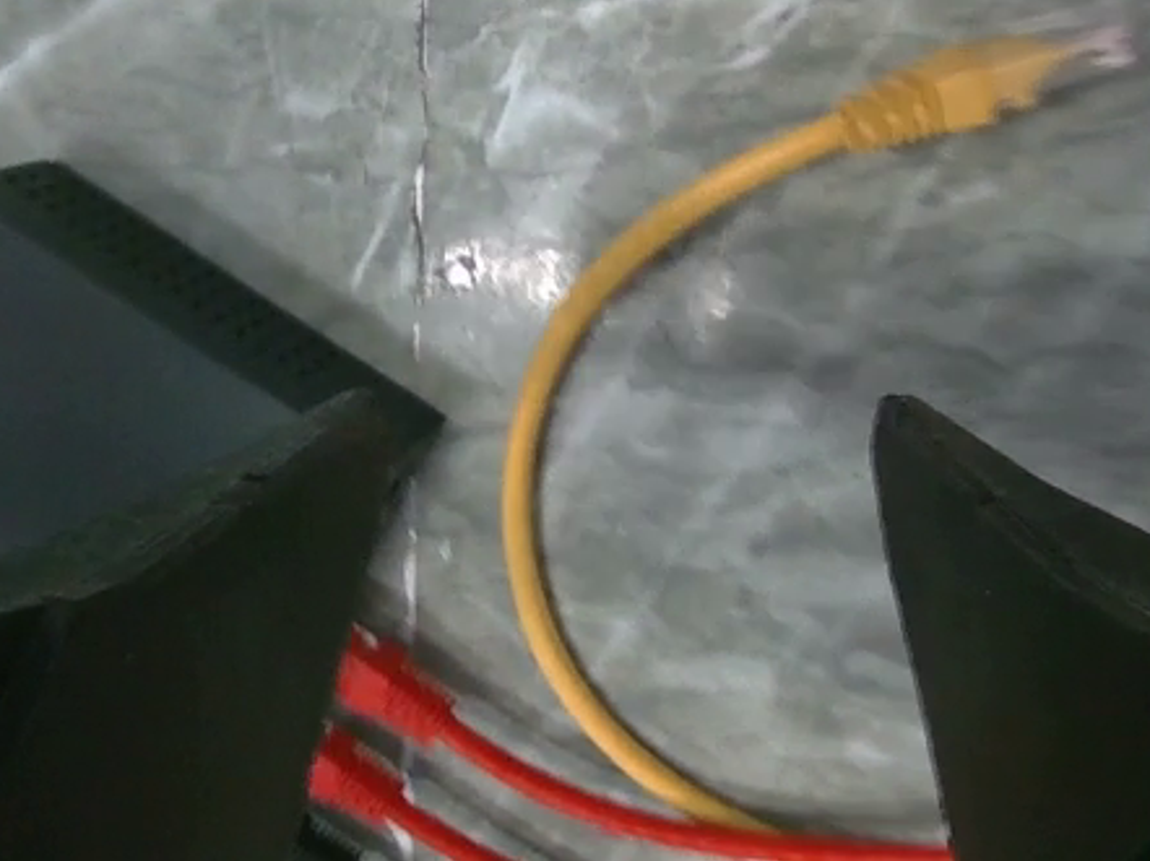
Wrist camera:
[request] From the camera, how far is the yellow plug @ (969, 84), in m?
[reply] 0.150m
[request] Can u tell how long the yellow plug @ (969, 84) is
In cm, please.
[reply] 4.6cm
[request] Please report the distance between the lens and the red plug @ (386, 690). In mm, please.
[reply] 211mm
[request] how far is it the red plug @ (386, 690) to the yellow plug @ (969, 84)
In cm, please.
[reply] 16.4cm
